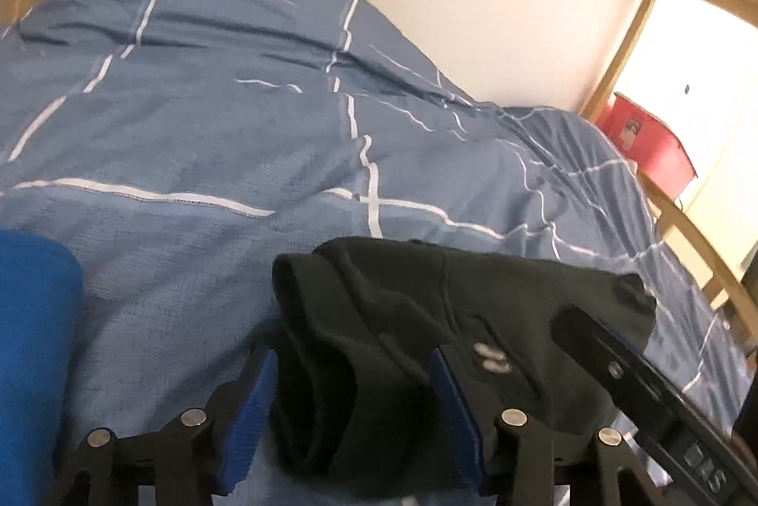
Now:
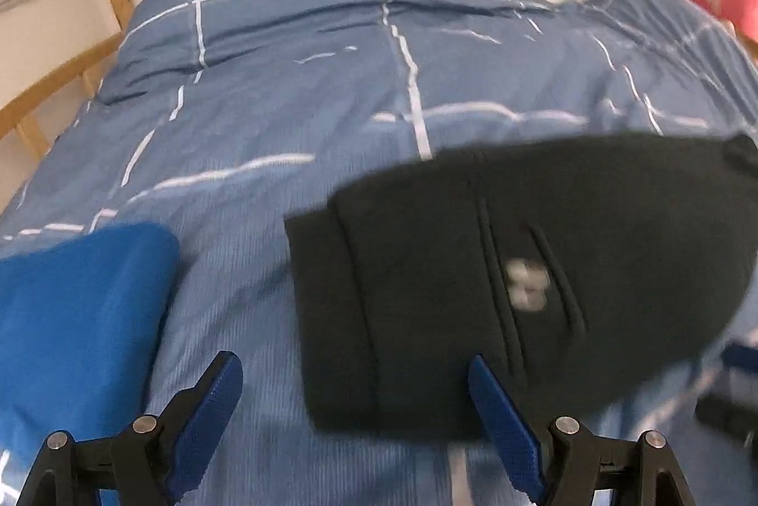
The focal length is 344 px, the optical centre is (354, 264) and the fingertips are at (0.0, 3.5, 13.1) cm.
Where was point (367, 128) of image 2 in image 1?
[323, 200]
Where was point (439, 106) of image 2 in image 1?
[393, 196]
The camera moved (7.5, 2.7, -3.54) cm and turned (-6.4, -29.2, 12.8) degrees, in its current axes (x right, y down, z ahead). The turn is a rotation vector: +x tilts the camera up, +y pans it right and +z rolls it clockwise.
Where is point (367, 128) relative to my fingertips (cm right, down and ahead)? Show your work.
In image 1: (323, 200)
Lens distortion: small
Without the rotation = (323, 200) rotated by (6.4, 29.2, -12.8) degrees = (487, 140)
Shift in x = 487 - 367 = 120 px
Pixels from centre = 487 - 354 = 133 px
Depth = (focal length · move right - pixels from centre · move ahead) / shift = (344 · 7.5 - 133 · (-3.54)) / 120 = (2580 - (-470.82)) / 120 = 3050.82 / 120 = 25.4 cm
Right of the camera ≈ 1.1 cm
Down from the camera ≈ -10.6 cm
From the fingertips = (right, down, depth) - fingertips = (1.1, -10.6, 25.4) - (0.0, 3.5, 13.1) = (1.1, -14.1, 12.3) cm
Between the fingers? no
